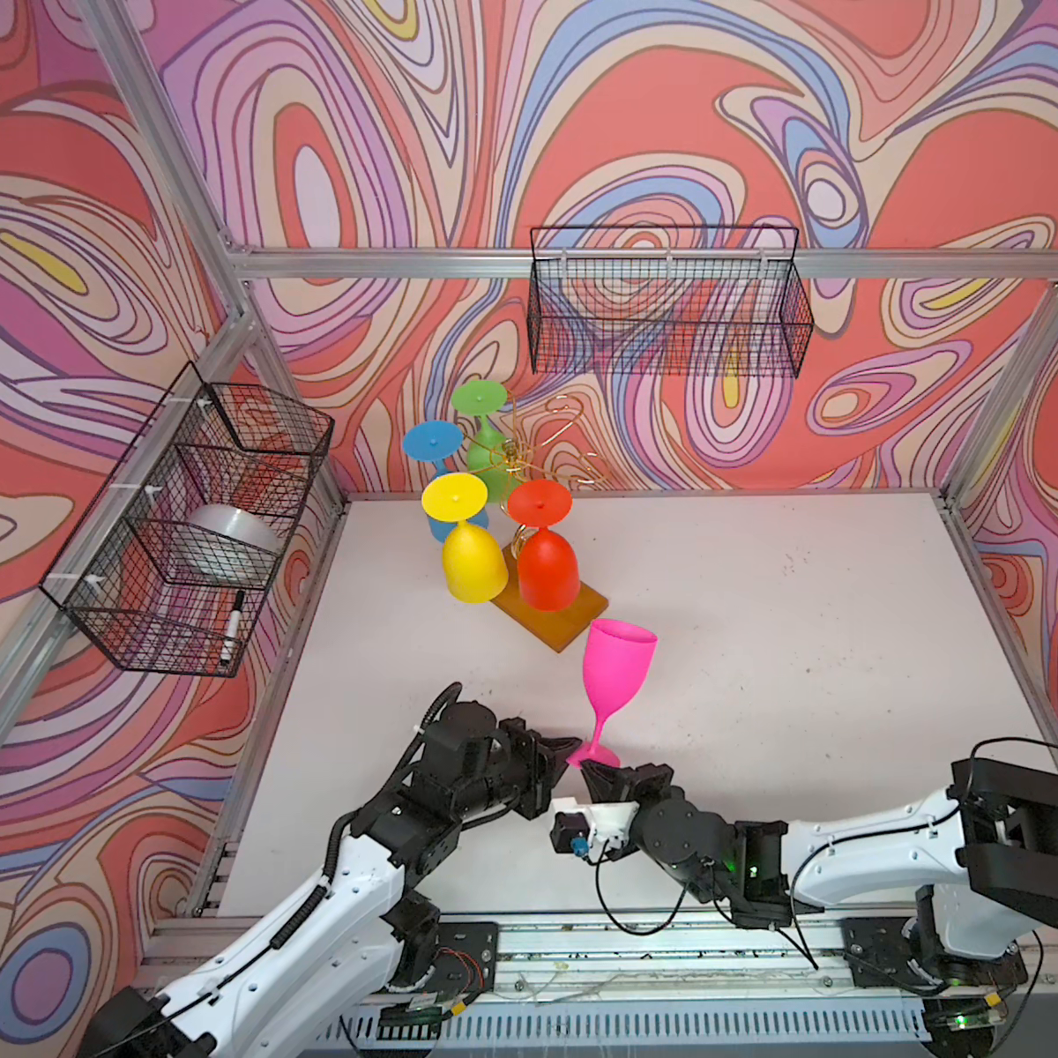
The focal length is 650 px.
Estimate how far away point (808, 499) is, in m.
1.277
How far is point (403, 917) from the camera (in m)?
0.647
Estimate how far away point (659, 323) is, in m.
1.025
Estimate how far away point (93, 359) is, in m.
0.699
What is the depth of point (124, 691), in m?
0.743
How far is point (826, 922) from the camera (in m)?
0.783
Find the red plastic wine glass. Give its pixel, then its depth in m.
(547, 577), 0.846 m
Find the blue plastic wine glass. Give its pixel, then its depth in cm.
(435, 442), 82.4 cm
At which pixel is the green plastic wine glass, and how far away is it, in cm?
(488, 456), 83.8 cm
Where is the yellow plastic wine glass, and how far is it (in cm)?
(475, 568), 82.8 cm
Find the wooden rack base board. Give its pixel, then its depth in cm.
(560, 629), 102.7 cm
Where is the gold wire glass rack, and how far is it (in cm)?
(513, 461), 83.8 cm
